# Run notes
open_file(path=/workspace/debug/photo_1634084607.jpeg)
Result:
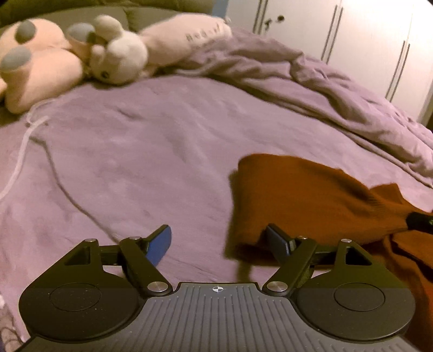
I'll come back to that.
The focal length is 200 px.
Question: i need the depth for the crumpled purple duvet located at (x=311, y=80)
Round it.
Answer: 55 cm.

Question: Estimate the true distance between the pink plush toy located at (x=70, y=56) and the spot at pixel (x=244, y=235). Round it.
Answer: 56 cm.

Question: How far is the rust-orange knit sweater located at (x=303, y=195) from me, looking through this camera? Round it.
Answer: 18 cm.

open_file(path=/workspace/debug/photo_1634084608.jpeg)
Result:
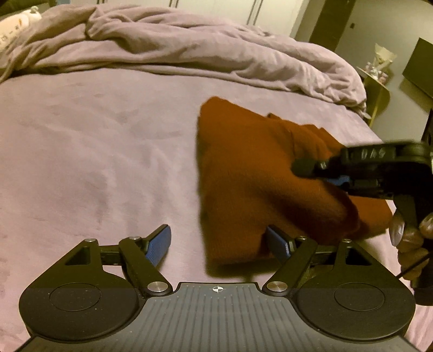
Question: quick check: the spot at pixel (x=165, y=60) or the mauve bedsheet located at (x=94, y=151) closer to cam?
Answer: The mauve bedsheet located at (x=94, y=151).

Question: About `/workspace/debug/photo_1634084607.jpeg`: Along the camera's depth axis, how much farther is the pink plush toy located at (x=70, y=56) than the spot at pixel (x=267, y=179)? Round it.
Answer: 15 cm.

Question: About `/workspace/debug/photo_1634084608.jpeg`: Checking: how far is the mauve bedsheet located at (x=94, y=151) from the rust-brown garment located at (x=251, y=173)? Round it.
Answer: 20 cm.

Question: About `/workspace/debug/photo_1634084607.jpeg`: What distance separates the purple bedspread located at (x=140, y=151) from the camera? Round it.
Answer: 26 cm.

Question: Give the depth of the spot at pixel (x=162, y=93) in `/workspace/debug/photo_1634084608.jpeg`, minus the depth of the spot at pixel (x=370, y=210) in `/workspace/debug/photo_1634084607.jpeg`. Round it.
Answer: 20 cm.

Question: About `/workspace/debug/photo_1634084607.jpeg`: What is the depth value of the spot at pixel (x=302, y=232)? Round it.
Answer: 16 cm.

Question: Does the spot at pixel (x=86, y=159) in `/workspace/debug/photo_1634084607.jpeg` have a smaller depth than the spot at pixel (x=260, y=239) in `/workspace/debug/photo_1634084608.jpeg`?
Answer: No.

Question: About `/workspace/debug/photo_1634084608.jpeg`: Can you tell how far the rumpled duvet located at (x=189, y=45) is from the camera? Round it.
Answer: 44 cm.

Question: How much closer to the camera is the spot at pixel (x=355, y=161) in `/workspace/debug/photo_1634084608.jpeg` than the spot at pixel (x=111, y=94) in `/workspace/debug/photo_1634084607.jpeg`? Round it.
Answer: 26 cm.

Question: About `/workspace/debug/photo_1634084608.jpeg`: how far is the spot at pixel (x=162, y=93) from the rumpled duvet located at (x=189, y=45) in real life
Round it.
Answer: 19 cm.

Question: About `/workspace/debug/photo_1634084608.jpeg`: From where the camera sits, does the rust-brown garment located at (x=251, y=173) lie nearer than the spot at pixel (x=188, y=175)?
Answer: Yes.

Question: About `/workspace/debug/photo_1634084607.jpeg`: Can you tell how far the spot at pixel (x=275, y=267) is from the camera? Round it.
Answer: 17 cm.

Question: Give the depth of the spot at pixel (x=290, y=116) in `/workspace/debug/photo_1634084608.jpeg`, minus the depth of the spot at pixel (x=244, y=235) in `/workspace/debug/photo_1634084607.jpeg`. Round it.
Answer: 28 cm.

